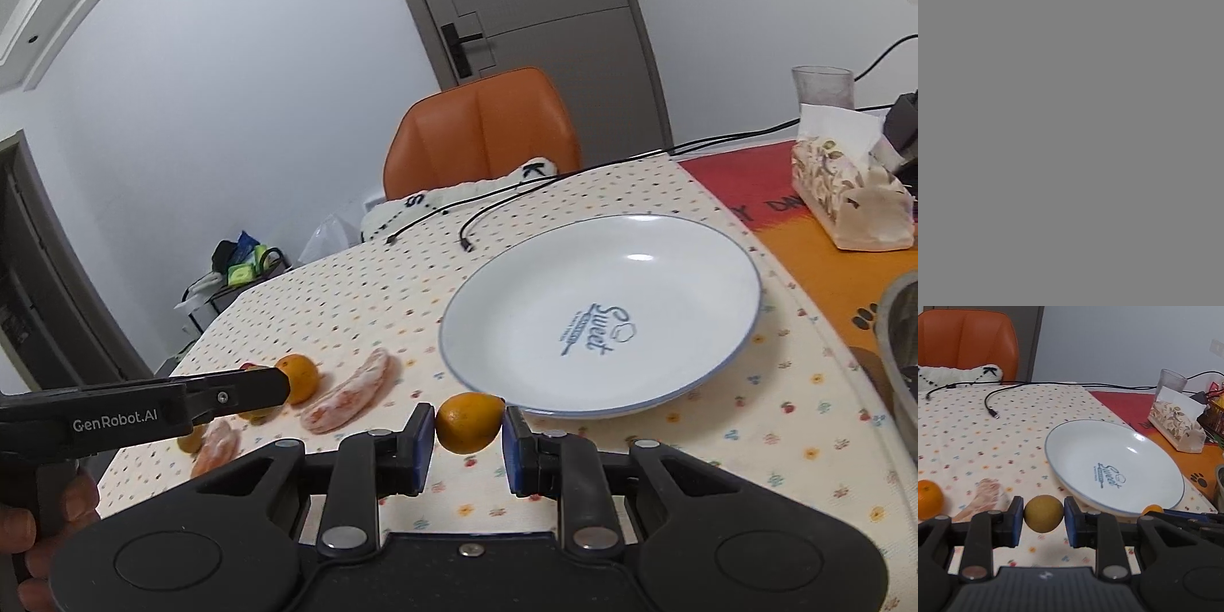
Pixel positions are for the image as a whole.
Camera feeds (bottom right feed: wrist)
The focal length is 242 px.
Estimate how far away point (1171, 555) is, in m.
0.062
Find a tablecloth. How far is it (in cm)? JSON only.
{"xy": [919, 436], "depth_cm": 34.1}
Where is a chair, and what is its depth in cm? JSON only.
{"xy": [957, 342], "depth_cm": 80.3}
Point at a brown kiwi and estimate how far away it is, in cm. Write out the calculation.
Position in the image: (1044, 514)
Edges: (1029, 527), (1058, 499)
Apparent size = sqrt((1058 - 1029)^2 + (527 - 499)^2) = 40 px
Actual size ≈ 2.6 cm
Distance from the camera = focal length * actual size / apparent size = 242 * 2.6 / 40 = 15.7 cm
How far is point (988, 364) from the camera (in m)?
0.814
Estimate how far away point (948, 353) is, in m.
0.803
